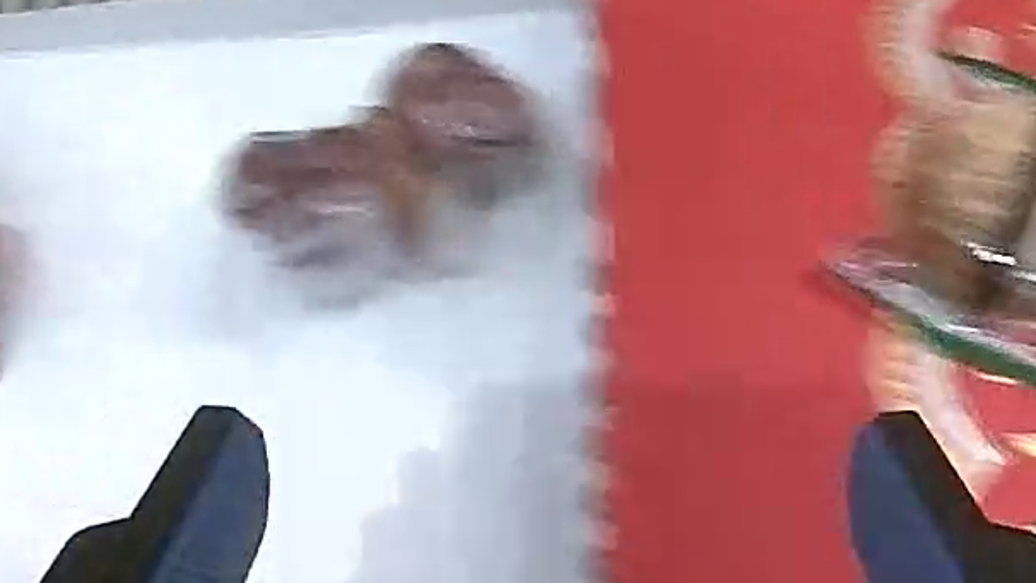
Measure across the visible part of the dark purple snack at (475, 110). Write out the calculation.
Actual size ≈ 2.5 cm
Endpoints: (422, 151), (515, 81)
Apparent size = sqrt((515 - 422)^2 + (151 - 81)^2) = 116 px
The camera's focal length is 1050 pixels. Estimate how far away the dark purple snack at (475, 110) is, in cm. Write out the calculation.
Distance from the camera = focal length * actual size / apparent size = 1050 * 2.5 / 116 = 22.6 cm
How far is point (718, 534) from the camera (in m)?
0.204
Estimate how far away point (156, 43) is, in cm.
28.2
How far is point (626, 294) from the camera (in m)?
0.236
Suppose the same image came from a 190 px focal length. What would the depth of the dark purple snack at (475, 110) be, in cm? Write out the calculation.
Distance from the camera = focal length * actual size / apparent size = 190 * 2.5 / 116 = 4.1 cm
